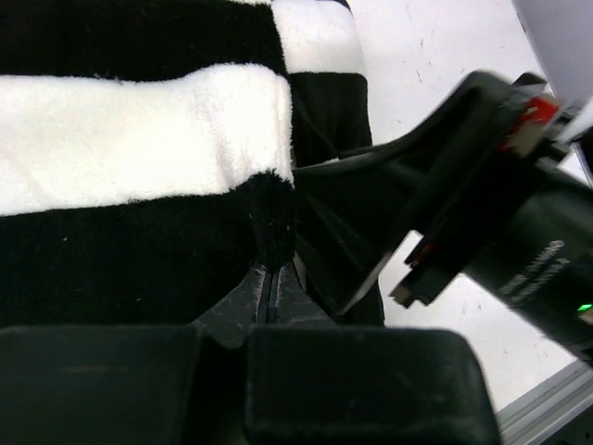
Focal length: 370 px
Seen from the camera, point 381,275 lies at a depth of fourteen inches.
Seen from the camera, point 381,71 lies at a depth of sixteen inches.
Seen from the camera, point 25,88 lies at a depth of seven inches.
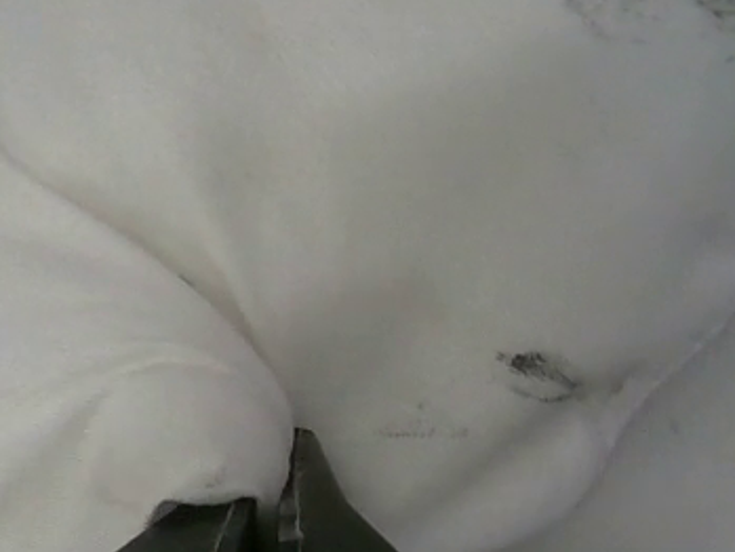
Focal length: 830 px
Seen from the camera, point 590,529 lies at a depth of ten inches.
Seen from the camera, point 712,544 lies at a depth of ten inches.
Seen from the camera, point 653,414 lies at a depth of eleven inches.
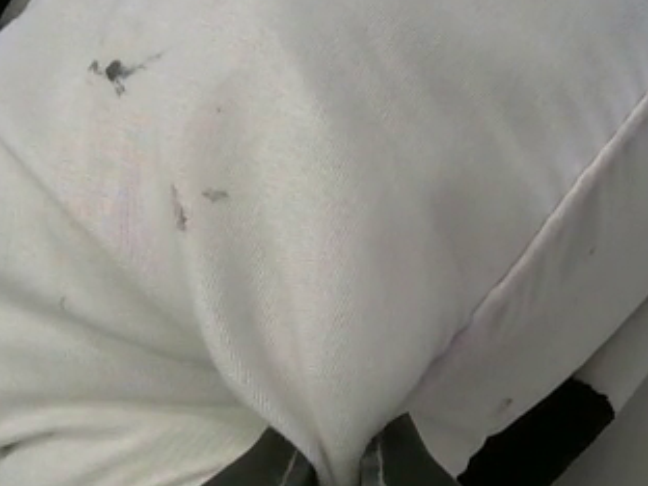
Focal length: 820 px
Seen from the camera, point 422,480 lies at a depth of four inches.
Seen from the camera, point 470,237 lies at a depth of six inches.
Seen from the camera, point 308,3 lies at a depth of six inches.
